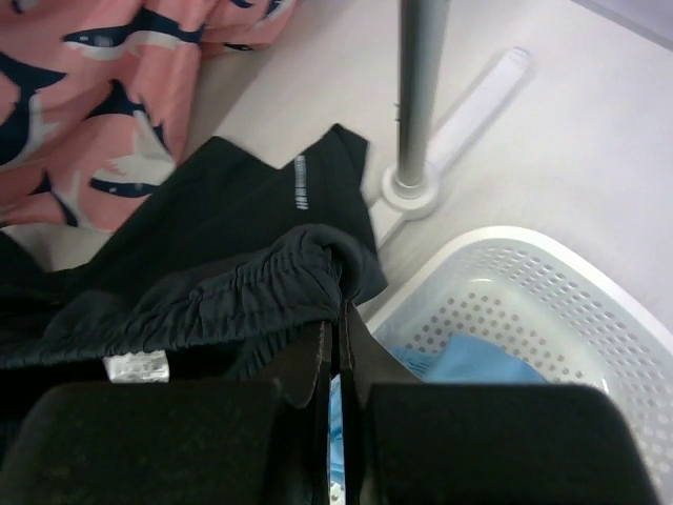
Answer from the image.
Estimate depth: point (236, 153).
In this image, the depth of point (236, 153) is roughly 0.419 metres.
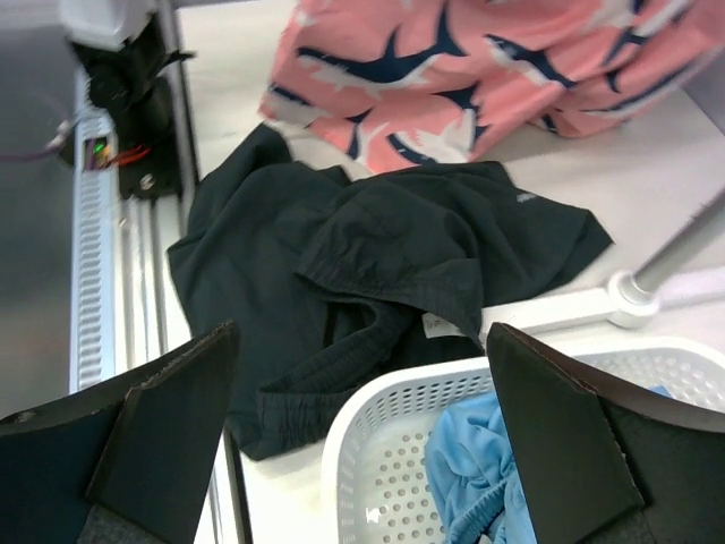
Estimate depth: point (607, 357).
In this image, the depth of point (607, 357) is roughly 0.364 metres.
